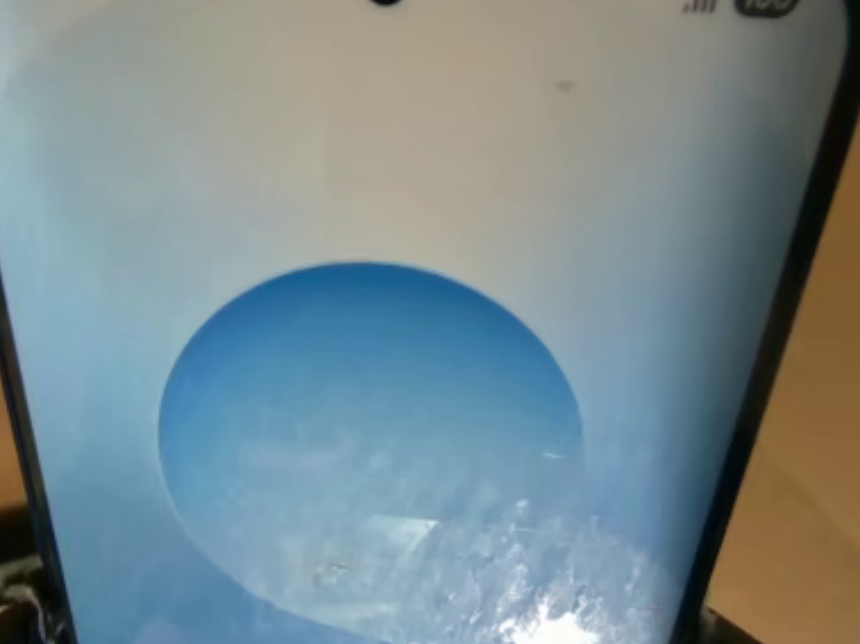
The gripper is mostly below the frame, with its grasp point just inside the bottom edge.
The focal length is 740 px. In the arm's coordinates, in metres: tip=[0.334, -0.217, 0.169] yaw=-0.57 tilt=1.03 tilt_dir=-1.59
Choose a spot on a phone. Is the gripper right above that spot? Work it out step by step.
Phone: at (398, 212)
Spot straight below the gripper: (368, 640)
Gap right in the image: about 0.027 m
Gap up in the image: about 0.042 m
Image right, in the arm's axes = (cos(yaw), sin(yaw)) = (cos(-0.57), sin(-0.57)) = (0.842, -0.540)
Image up, in the arm's axes = (-sin(yaw), cos(yaw)) = (0.540, 0.842)
Move = gap right * image right + gap up * image up = 0.027 * (0.842, -0.540) + 0.042 * (0.540, 0.842) = (0.045, 0.021) m
Target = tip + move = (0.334, -0.217) + (0.045, 0.021) = (0.379, -0.196) m
Length of the move = sqrt(0.045^2 + 0.021^2) = 0.050 m
Lined up (within 0.02 m)? 0.050 >= 0.02, so no
